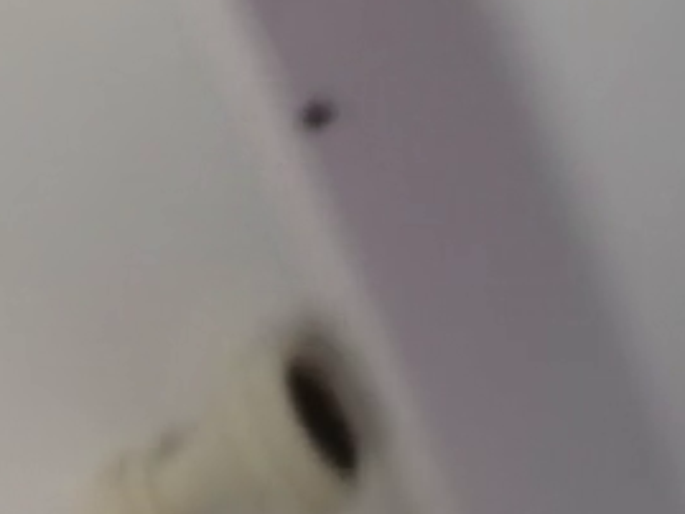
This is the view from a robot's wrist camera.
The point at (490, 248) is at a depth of 4.5 inches.
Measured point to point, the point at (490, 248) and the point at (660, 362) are 0.9 inches apart.
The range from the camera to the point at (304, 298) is 4.4 inches.
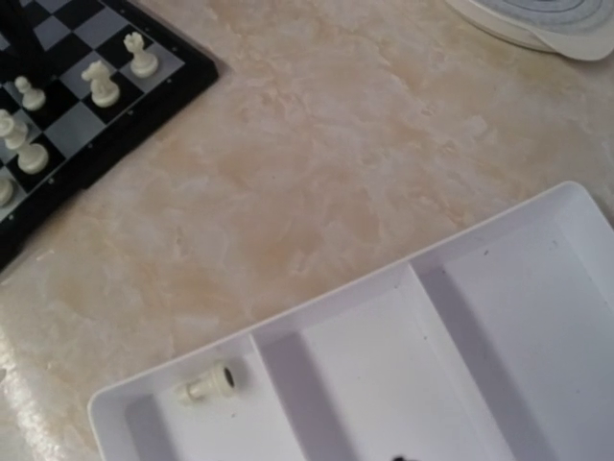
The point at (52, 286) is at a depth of 10.3 inches.
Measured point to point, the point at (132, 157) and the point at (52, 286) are 3.6 inches apart.
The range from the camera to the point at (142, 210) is 11.0 inches.
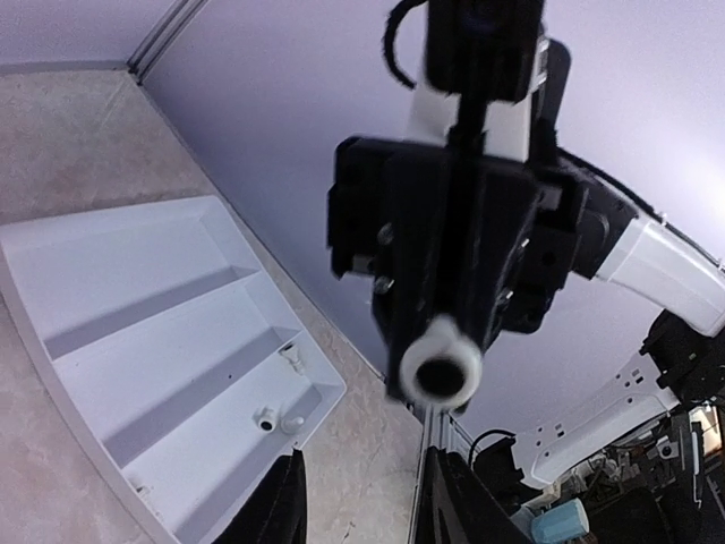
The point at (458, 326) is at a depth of 3.6 inches.
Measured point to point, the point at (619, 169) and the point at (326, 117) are 16.1 inches apart.
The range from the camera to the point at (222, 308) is 15.6 inches.
